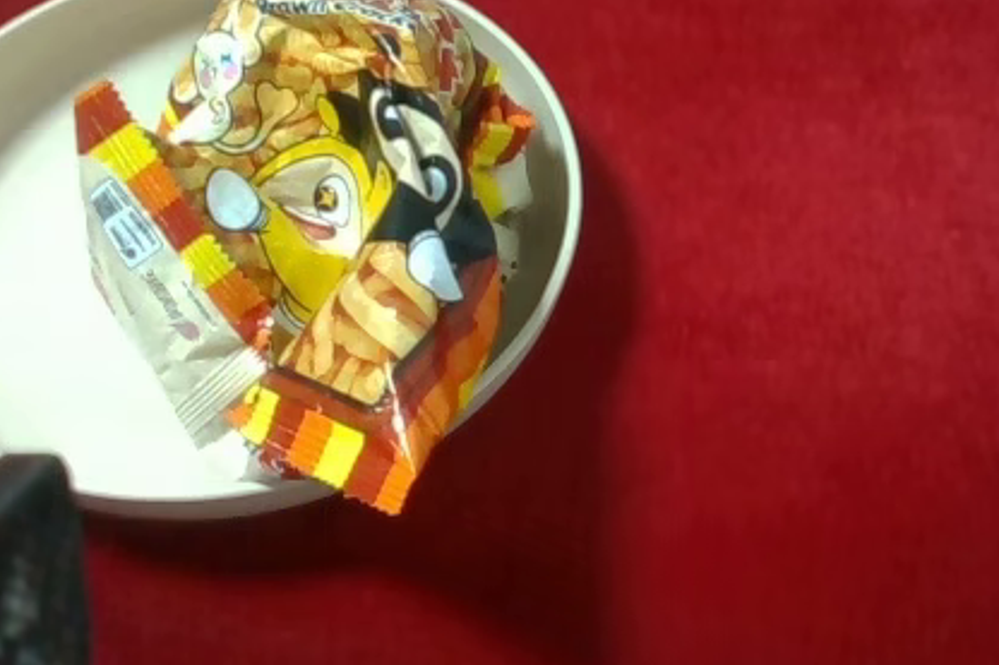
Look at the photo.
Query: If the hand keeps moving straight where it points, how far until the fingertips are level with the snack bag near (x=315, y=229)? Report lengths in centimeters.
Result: Around 28 centimeters to go.
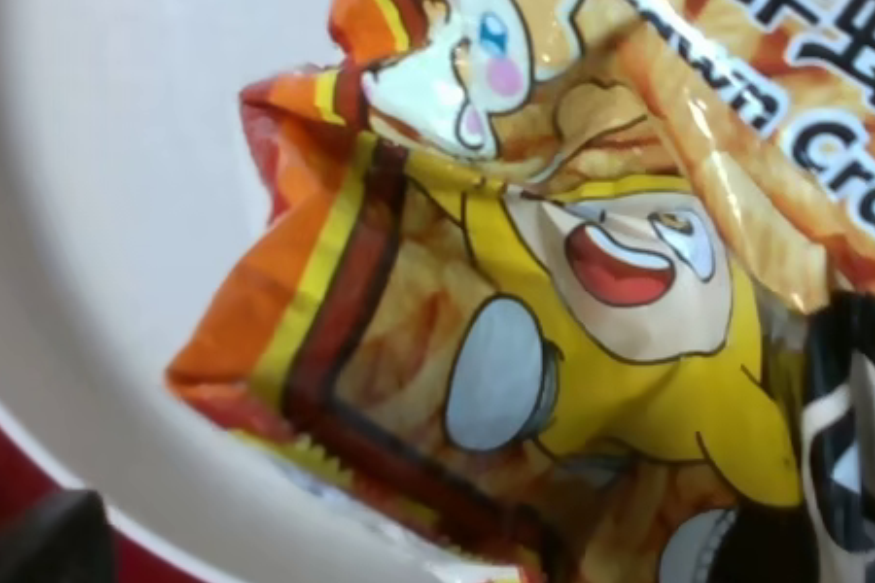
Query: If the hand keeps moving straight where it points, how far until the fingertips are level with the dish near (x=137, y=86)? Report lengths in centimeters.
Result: Around 11 centimeters to go.
